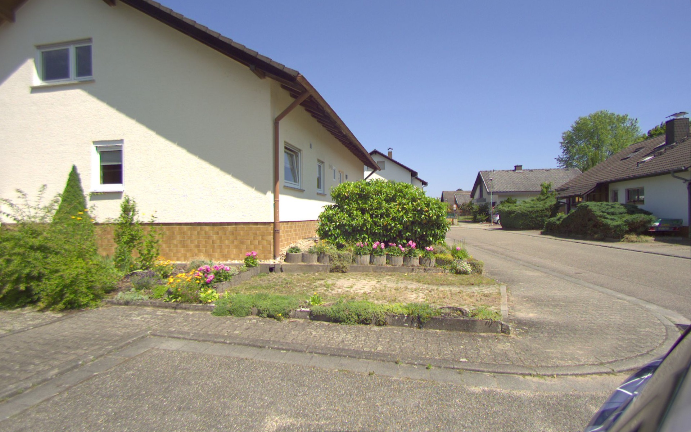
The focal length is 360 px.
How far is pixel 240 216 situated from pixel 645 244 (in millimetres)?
16938

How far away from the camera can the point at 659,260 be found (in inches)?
418

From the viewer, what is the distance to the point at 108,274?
5.80 m

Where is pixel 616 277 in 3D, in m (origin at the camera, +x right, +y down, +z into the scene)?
(6.42, 1.47, 8.32)

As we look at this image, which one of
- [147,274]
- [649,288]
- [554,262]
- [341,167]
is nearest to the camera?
[147,274]

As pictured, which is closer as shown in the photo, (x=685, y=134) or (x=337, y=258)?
(x=337, y=258)

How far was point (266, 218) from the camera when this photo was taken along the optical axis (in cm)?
834

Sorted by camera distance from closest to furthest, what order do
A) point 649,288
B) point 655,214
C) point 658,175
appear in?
point 649,288
point 655,214
point 658,175

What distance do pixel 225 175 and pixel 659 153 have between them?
1015 inches

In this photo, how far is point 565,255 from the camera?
39.7ft

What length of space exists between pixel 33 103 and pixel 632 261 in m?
17.6

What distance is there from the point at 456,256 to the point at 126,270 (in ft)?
23.5

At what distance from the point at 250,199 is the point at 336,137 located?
23.3ft

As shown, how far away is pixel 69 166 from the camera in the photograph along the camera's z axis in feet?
31.3

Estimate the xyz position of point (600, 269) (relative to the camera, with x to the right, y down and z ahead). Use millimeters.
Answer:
(6896, 1460, 9492)

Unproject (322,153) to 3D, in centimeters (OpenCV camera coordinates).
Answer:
(-66, -198, 1268)

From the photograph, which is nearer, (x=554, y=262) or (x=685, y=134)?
(x=554, y=262)

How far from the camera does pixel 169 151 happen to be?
351 inches

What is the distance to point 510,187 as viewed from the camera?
45.6m

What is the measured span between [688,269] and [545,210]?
20395 mm

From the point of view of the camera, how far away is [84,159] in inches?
373

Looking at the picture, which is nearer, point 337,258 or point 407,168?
point 337,258

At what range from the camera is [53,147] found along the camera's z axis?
9.69m
